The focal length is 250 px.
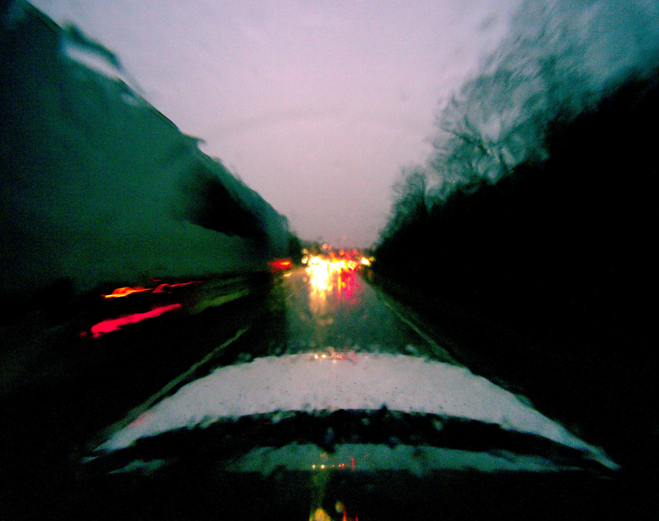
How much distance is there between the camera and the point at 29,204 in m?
2.41

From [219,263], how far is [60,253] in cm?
348

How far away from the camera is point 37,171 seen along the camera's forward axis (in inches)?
97.1

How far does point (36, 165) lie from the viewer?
96.5 inches

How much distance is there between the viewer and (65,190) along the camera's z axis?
2713 mm

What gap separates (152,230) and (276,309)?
15.9 feet

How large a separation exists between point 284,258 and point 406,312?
8159 mm

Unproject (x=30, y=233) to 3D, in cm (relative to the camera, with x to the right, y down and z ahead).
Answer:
(-297, -25, 242)

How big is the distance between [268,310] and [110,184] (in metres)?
5.10

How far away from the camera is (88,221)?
2968 millimetres

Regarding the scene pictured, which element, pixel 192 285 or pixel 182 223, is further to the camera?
pixel 192 285

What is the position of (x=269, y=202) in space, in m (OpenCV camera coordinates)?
(-2.75, -2.36, 10.43)

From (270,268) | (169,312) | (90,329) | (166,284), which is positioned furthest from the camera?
(270,268)

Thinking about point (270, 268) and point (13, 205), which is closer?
point (13, 205)

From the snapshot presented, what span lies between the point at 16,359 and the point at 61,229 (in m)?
1.30

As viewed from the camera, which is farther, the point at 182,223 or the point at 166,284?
the point at 182,223

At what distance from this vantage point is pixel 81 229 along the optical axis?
289 cm

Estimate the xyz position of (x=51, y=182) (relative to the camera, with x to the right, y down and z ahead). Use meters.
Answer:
(-2.96, -0.80, 2.58)

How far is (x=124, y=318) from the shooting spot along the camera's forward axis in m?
3.50

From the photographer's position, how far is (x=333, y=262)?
7773cm

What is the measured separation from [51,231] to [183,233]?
221cm

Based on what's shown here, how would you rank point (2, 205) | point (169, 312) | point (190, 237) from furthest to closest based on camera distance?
point (190, 237)
point (169, 312)
point (2, 205)

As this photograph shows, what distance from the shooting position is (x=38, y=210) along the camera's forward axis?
8.12 ft
